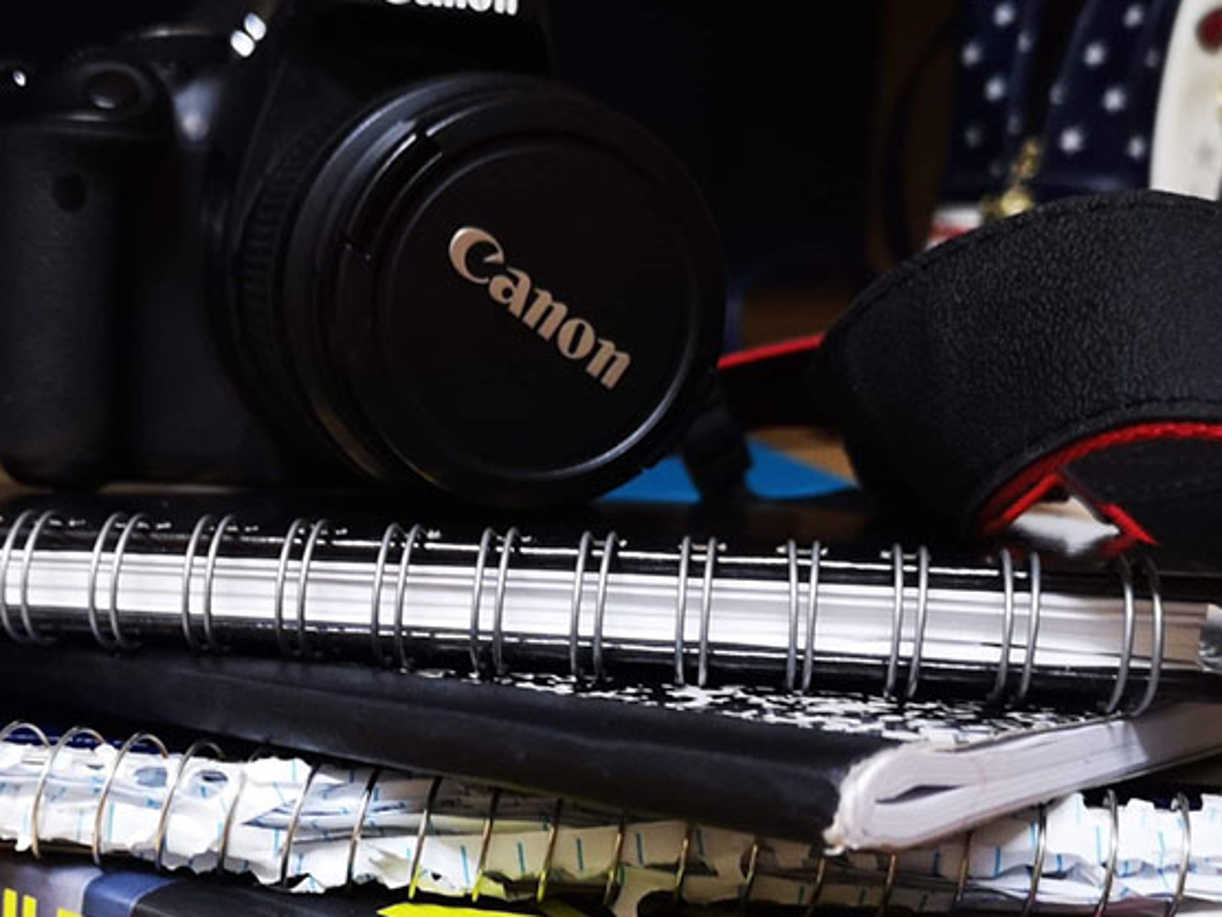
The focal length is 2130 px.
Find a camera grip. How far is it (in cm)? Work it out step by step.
Location: (62, 293)
Opposite edges: (53, 487), (67, 113)
Span in the image = √((67 − 53)² + (487 − 113)²) = 374 px
Physical span ≈ 7.4 cm
Depth = focal length × physical span ÷ span in the image = 2130 × 7.4 ÷ 374 = 42.1 cm
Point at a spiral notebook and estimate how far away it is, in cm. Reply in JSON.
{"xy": [473, 834], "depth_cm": 30.0}
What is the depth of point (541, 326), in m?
0.352
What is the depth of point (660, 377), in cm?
36.3
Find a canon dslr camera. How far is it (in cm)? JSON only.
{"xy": [341, 249], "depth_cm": 34.1}
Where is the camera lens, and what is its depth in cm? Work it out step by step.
Location: (482, 291)
Opposite edges: (236, 256), (719, 326)
Span in the image = √((719 − 236)² + (326 − 256)²) = 488 px
Physical span ≈ 8.0 cm
Depth = focal length × physical span ÷ span in the image = 2130 × 8.0 ÷ 488 = 34.9 cm
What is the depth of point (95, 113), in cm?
40.7
